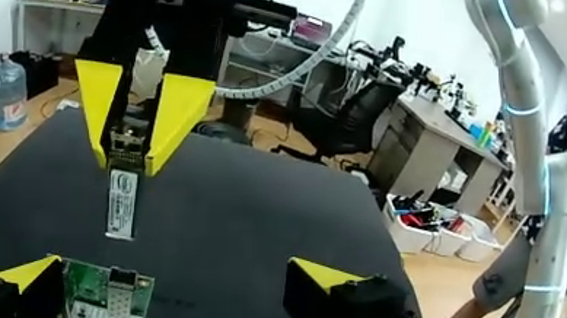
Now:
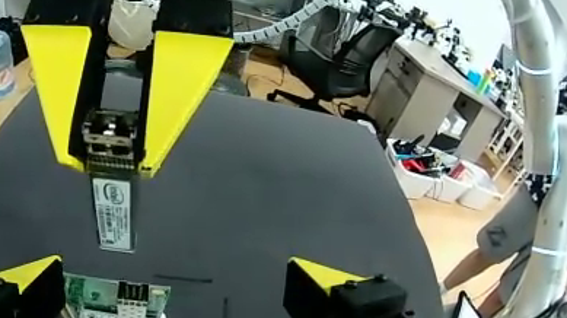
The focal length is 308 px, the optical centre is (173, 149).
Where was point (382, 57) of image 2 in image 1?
[385, 114]
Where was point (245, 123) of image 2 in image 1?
[244, 166]
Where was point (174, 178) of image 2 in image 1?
[171, 210]
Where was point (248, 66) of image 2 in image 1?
[254, 121]
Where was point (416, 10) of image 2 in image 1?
[419, 67]
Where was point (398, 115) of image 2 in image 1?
[398, 171]
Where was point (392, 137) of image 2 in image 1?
[392, 193]
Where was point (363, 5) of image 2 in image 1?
[369, 62]
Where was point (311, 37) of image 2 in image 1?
[317, 94]
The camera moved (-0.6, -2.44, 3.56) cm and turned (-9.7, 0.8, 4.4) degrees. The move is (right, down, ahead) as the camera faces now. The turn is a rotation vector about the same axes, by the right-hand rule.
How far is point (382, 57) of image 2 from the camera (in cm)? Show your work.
In image 1: (385, 114)
Lens distortion: too large to triangulate
Depth by eye ≈ 164.5 cm
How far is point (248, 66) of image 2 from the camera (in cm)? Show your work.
In image 1: (254, 121)
Lens distortion: small
With the camera's turn undone = (254, 121) rotated by (9.7, -0.8, -4.4) degrees = (247, 61)
Parallax in y = 61 − 66 = -5 px, too small to triangulate
Depth by eye ≈ 248.8 cm
